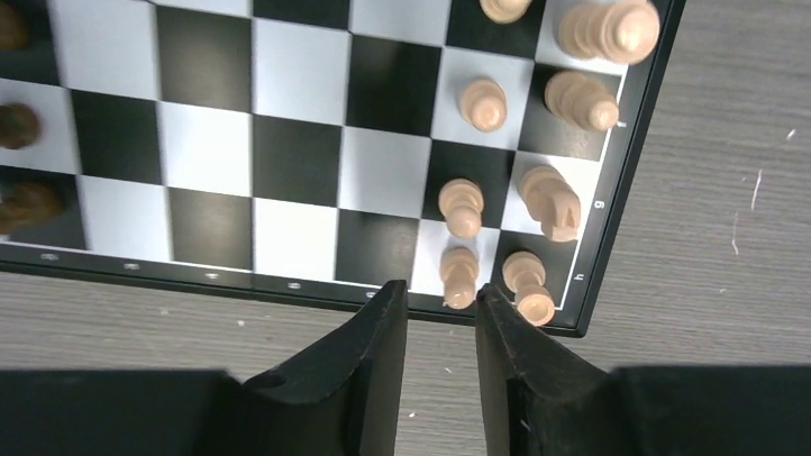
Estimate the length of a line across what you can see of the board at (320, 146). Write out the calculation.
Real size ~ 22.1 cm
Opposite edges: (32, 146), (640, 146)
Apparent size = 640 - 32 = 608 px
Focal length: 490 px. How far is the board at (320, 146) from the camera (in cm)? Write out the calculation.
Distance = focal length * real size / apparent size = 490 * 22.1 / 608 = 17.8 cm
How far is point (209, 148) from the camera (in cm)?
17.6
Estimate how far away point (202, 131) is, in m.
0.173
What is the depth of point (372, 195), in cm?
18.4
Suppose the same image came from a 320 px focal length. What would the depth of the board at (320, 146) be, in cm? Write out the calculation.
Distance = focal length * real size / apparent size = 320 * 22.1 / 608 = 11.6 cm
